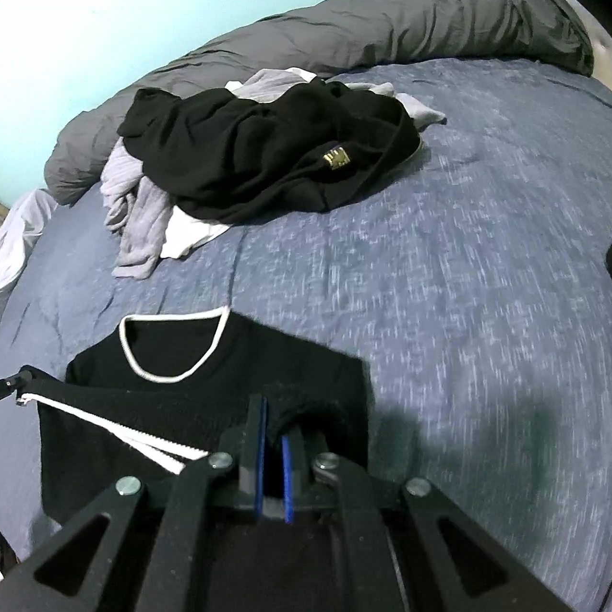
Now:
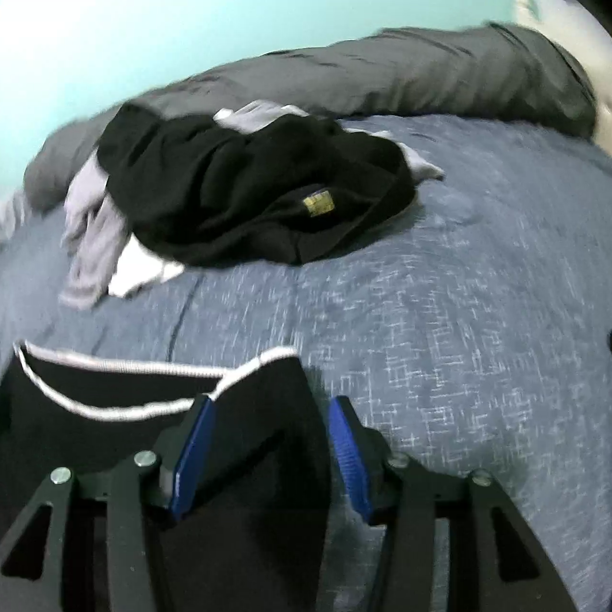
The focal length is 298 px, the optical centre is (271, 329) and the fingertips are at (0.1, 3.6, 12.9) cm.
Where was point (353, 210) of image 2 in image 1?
[366, 161]
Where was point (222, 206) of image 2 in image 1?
[255, 170]
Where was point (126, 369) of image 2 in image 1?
[192, 317]
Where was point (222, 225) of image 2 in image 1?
[256, 186]
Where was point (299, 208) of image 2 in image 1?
[322, 163]
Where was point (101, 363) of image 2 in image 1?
[168, 318]
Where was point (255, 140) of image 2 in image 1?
[274, 109]
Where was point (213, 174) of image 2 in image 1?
[243, 142]
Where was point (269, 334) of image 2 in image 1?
[311, 270]
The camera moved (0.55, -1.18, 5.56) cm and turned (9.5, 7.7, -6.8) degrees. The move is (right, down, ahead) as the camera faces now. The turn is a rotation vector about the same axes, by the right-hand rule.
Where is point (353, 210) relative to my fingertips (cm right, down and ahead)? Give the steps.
In image 1: (366, 161)
Lens distortion: too large to triangulate
Depth by eye ≈ 27.6 cm
Right of the camera ≈ 8.2 cm
Down from the camera ≈ -12.0 cm
Offset = (right, down, depth) - fingertips = (8.2, -12.0, 27.6) - (0.1, 3.6, 12.9) = (8.1, -15.6, 14.7) cm
Between the fingers? no
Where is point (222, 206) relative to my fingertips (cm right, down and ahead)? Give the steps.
In image 1: (255, 170)
Lens distortion: too large to triangulate
Depth by eye ≈ 28.3 cm
Right of the camera ≈ -5.1 cm
Down from the camera ≈ -12.6 cm
Offset = (right, down, depth) - fingertips = (-5.1, -12.6, 28.3) - (0.1, 3.6, 12.9) = (-5.2, -16.2, 15.4) cm
Between the fingers? no
